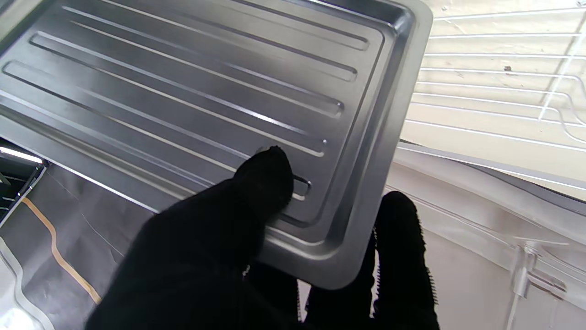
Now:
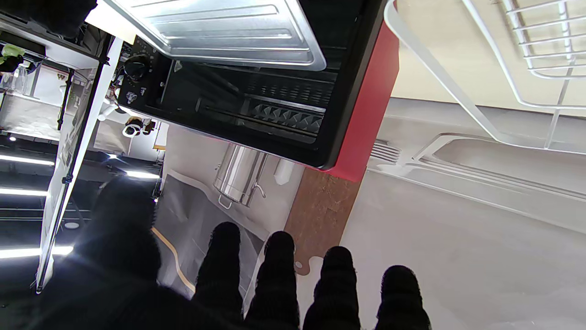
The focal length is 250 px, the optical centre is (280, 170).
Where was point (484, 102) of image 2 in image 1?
hidden
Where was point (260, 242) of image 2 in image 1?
hidden
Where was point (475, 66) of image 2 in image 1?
hidden
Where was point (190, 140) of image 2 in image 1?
hidden
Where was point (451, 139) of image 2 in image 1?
hidden
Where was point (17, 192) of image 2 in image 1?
out of view
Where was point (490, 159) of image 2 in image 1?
hidden
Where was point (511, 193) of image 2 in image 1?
hidden
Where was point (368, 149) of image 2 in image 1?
hidden
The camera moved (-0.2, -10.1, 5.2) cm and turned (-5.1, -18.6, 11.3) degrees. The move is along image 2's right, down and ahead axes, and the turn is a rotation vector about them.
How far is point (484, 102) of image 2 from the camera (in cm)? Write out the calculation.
Same point in image 1: hidden, so can't triangulate
Depth by eye ≈ 40.5 cm
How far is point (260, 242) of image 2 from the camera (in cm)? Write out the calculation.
Same point in image 1: hidden, so can't triangulate
Depth by eye ≈ 67.7 cm
